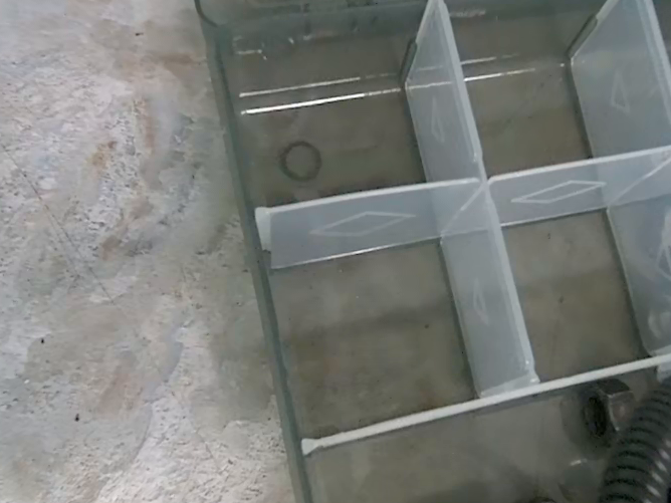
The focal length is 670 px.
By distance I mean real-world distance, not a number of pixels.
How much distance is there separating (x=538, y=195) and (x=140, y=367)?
0.503ft

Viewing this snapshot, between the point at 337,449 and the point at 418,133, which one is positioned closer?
the point at 337,449

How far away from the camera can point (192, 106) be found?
0.908 feet

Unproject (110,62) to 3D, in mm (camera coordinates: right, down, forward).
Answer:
(-85, -66, 279)

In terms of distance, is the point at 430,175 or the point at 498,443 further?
the point at 430,175

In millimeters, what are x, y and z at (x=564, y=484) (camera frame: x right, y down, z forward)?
(87, 83, 245)

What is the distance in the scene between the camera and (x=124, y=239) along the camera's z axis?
259 mm

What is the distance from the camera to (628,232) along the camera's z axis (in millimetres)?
264

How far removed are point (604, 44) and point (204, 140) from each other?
0.157 meters

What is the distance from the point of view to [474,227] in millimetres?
226

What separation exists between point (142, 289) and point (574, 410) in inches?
6.66

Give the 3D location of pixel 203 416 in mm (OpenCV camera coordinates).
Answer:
(-47, 57, 243)

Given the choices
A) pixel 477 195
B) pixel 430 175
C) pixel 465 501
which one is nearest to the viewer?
pixel 477 195

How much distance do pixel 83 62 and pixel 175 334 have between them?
10.6cm

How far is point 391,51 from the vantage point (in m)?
0.266

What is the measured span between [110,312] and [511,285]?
14.3 centimetres

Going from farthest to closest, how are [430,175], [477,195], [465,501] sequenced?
[430,175] → [465,501] → [477,195]

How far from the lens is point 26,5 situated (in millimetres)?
282

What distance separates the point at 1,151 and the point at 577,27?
0.225 m

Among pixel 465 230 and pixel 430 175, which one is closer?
pixel 465 230

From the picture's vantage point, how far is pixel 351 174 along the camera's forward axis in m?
0.273

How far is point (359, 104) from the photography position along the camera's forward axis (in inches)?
11.07

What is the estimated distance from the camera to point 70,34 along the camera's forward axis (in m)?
0.281
